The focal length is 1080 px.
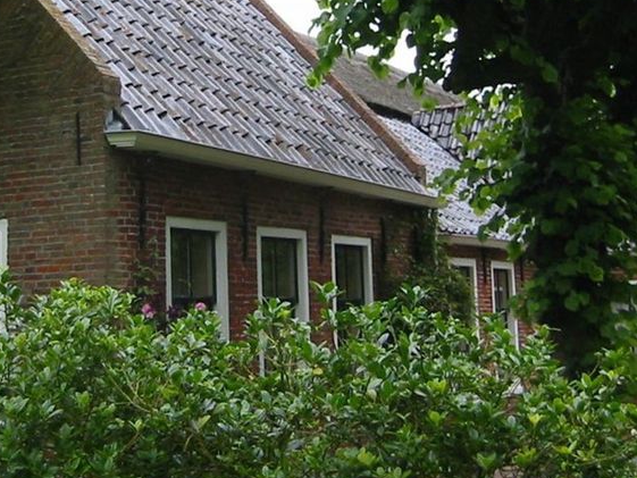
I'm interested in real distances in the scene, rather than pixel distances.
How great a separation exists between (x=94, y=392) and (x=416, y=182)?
1075 cm

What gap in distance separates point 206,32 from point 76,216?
459cm

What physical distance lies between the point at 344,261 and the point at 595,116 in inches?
253

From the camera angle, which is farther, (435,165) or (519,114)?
(435,165)

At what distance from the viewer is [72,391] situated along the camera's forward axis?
4.37 m

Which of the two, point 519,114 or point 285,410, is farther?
point 519,114

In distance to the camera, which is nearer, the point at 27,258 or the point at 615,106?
the point at 615,106

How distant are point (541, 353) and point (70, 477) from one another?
73.9 inches

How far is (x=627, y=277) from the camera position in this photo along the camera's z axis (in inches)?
308

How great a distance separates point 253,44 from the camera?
14769 mm

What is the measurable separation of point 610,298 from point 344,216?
6.35m

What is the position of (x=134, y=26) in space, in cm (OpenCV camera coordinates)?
(-206, -238, 1187)

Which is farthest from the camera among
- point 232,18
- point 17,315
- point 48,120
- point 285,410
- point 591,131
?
point 232,18

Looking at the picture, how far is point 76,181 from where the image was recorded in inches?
391

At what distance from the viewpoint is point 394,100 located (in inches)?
912

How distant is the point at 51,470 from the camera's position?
4.15 metres

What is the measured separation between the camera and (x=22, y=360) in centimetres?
468

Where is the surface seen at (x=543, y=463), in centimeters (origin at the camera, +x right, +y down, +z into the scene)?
(78, 79, 389)

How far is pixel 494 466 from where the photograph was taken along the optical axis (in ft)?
12.4

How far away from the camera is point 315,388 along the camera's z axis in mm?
4184

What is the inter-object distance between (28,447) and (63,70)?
21.1 feet

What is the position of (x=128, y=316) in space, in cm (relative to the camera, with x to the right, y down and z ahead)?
(-87, 35, 488)

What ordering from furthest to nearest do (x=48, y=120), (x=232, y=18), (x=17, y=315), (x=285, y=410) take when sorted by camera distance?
(x=232, y=18), (x=48, y=120), (x=17, y=315), (x=285, y=410)
